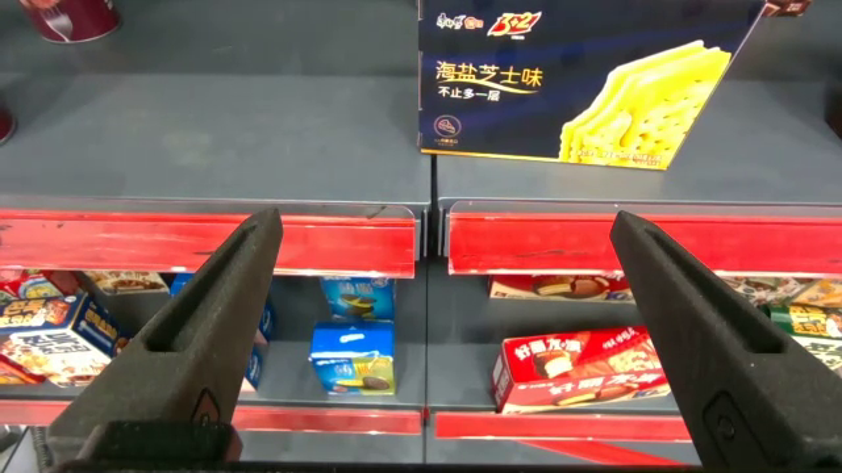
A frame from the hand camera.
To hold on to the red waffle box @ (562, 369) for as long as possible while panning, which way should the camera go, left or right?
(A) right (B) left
(A)
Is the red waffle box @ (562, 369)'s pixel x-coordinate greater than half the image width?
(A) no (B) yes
(B)
